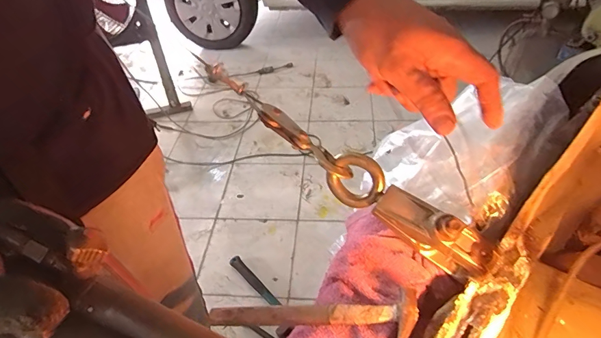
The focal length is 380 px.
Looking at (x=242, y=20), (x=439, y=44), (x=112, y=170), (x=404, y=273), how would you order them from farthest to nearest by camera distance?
(x=242, y=20), (x=404, y=273), (x=112, y=170), (x=439, y=44)

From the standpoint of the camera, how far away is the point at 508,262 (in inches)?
17.37

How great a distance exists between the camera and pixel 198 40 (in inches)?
99.74

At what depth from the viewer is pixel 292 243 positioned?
4.533 ft

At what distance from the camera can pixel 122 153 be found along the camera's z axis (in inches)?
16.66

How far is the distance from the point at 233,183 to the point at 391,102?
32.88 inches

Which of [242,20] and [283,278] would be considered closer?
[283,278]

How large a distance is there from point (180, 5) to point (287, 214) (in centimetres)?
168.7

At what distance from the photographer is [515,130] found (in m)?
0.522

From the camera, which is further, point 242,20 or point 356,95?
point 242,20

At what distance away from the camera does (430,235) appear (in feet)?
1.336

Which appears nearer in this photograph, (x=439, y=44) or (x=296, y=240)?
(x=439, y=44)

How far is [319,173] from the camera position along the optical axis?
156.1 centimetres

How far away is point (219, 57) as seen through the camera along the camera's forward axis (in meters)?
2.524

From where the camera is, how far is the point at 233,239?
1412 mm

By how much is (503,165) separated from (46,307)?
492 mm

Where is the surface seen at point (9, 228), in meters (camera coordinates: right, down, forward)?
(-0.196, 0.040, 0.259)

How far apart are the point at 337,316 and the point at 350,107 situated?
1.609m

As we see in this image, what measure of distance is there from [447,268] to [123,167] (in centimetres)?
39.1

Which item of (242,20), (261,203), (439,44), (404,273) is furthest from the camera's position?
(242,20)

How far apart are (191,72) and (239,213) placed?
1217 millimetres

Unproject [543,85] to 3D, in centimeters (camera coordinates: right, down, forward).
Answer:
(34.7, -11.9, 54.7)

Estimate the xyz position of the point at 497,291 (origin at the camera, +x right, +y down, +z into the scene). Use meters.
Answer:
(0.213, 0.133, 0.415)
